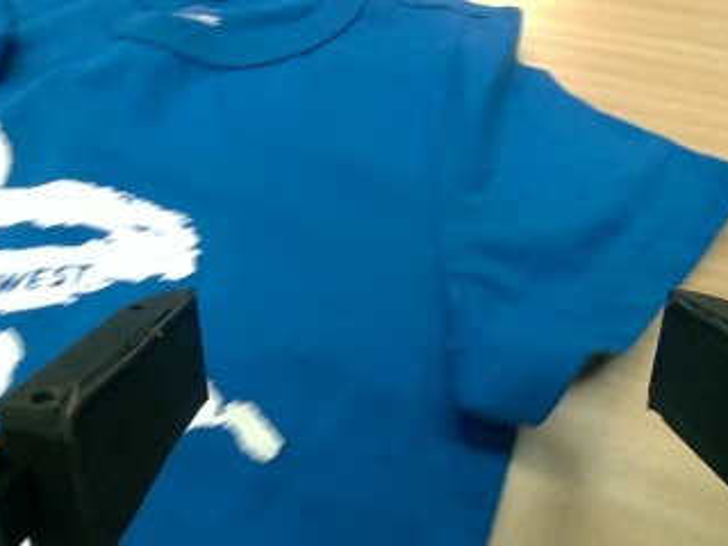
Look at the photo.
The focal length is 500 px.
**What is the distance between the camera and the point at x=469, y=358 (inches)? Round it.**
5 in.

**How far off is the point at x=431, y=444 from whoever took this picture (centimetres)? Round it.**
12 cm.

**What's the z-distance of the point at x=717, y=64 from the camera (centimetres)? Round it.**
19 cm.

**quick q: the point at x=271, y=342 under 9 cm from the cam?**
Nope.

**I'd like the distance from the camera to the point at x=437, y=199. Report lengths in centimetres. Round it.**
15 cm.

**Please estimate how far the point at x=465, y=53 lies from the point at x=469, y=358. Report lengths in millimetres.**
118 mm.

